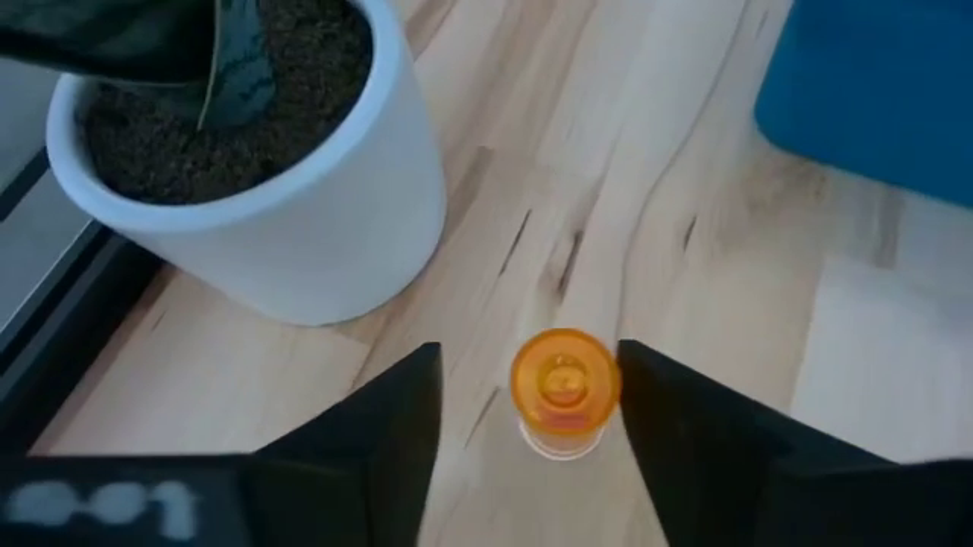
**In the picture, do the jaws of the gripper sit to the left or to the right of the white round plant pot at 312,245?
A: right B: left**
A

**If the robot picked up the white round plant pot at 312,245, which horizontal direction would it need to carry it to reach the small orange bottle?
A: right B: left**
A

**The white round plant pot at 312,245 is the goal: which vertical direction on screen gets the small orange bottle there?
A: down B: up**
B

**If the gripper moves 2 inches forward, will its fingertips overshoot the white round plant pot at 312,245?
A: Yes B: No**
A

